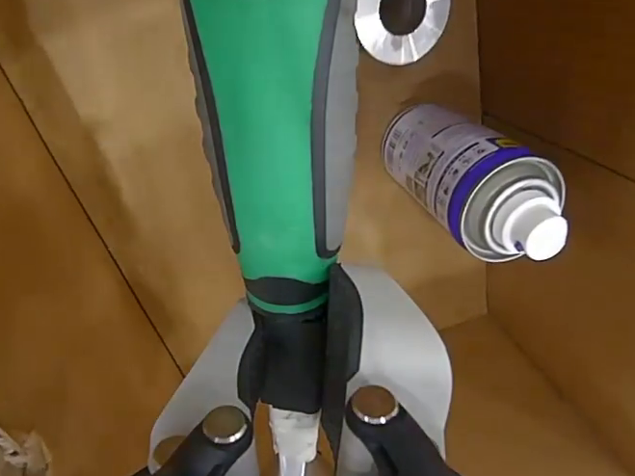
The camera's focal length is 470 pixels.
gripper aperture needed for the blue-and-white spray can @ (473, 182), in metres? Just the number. 0.045
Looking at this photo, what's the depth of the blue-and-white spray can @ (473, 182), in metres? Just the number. 0.176
